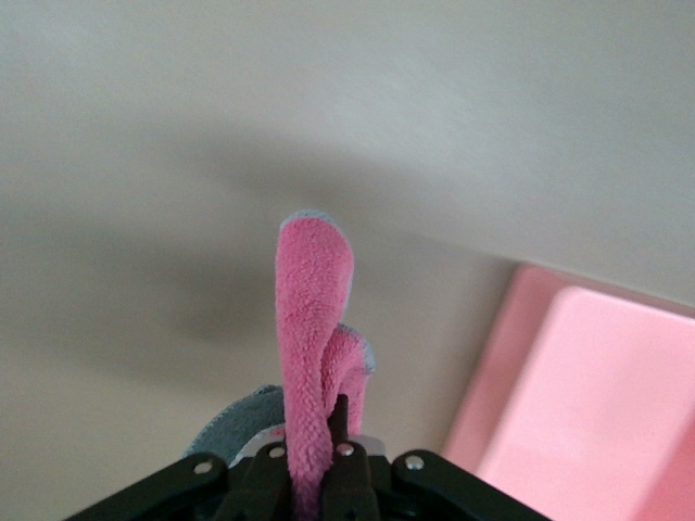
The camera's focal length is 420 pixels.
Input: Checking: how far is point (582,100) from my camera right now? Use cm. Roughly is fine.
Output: 34
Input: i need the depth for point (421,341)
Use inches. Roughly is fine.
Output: 16
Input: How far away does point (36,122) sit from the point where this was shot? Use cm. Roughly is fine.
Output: 37
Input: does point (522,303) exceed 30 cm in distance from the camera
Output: Yes.
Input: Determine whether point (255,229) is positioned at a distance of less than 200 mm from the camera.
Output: No.
